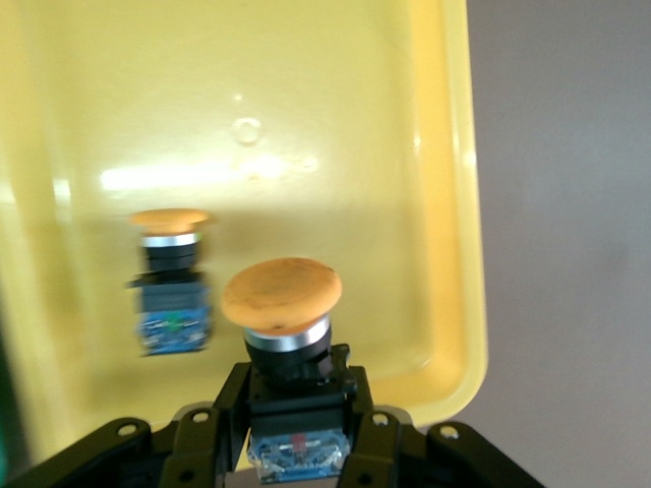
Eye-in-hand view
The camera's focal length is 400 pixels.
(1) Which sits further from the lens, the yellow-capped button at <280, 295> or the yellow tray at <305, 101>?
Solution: The yellow tray.
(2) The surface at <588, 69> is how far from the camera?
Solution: Approximately 284 mm.
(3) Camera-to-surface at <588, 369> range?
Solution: Approximately 312 mm.
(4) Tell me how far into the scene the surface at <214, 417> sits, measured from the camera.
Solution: Approximately 118 mm.
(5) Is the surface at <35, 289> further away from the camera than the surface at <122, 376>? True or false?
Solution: False.
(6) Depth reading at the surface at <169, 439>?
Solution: Approximately 113 mm.
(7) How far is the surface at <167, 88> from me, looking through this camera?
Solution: Approximately 224 mm.
